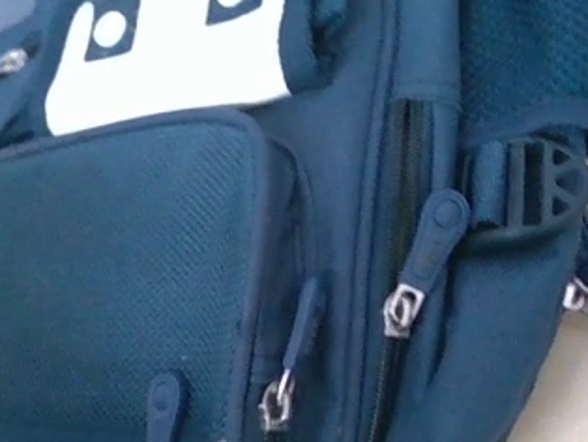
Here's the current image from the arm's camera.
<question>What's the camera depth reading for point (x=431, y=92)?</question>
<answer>209 mm</answer>
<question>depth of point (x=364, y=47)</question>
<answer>219 mm</answer>
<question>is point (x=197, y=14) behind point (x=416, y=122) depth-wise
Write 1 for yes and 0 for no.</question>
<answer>1</answer>
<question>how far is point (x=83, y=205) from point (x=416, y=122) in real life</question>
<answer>111 mm</answer>
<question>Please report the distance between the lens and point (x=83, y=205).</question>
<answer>241 mm</answer>
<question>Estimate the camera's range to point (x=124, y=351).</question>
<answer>214 mm</answer>
